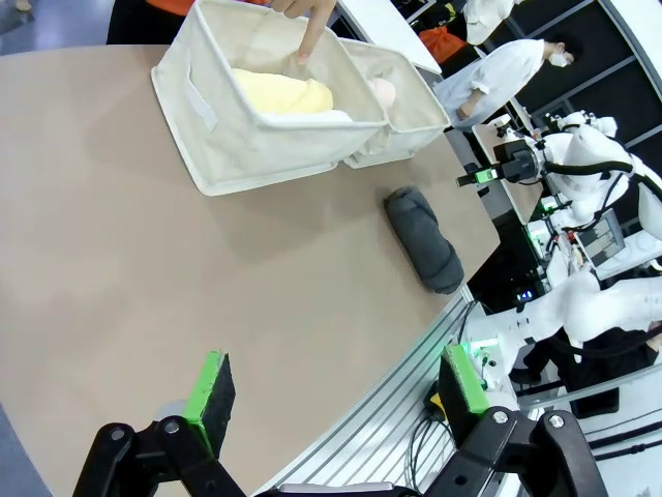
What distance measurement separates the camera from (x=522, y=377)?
244.1cm

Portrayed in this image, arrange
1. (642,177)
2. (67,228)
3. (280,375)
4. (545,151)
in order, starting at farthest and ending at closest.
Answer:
(545,151) > (642,177) > (280,375) > (67,228)

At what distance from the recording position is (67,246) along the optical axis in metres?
0.306

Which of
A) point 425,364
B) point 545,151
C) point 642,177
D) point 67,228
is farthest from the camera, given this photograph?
point 425,364

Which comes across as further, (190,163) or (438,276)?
(438,276)

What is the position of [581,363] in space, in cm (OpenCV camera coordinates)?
(167.5, 72.5, 202.3)

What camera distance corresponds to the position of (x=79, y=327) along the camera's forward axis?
289 mm

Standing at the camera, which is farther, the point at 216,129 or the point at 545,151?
the point at 545,151

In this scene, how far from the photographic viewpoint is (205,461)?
79 mm

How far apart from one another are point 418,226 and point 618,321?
0.585 metres

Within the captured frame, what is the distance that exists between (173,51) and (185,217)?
0.230m

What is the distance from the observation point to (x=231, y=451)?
342 mm

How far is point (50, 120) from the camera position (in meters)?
0.325

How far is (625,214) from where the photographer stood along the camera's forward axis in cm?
361.1

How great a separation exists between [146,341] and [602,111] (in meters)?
4.951

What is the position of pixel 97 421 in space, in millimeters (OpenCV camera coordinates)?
(-209, 150, 268)

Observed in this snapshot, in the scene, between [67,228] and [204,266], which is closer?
[67,228]

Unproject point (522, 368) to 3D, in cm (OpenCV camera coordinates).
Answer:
(143.2, 84.0, 244.3)

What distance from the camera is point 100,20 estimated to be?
1.300 m

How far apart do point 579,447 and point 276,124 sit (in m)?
0.366

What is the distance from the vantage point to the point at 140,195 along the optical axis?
382 millimetres

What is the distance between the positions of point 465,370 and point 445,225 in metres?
0.774

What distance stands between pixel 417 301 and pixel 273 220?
31.0cm
